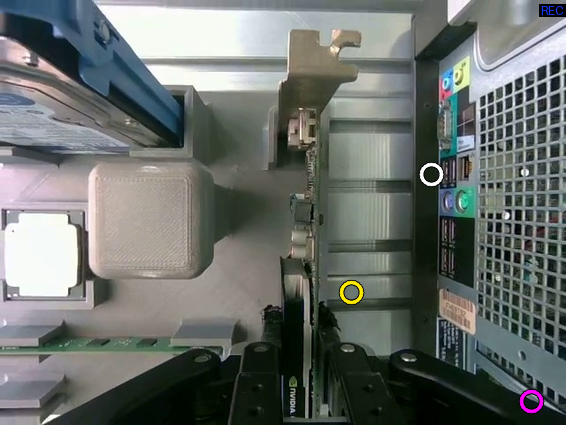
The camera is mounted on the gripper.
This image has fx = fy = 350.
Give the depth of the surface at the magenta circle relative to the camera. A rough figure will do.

8 cm

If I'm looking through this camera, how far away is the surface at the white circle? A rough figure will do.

21 cm

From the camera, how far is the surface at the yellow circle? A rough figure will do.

24 cm

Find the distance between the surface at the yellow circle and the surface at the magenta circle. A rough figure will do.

16 cm

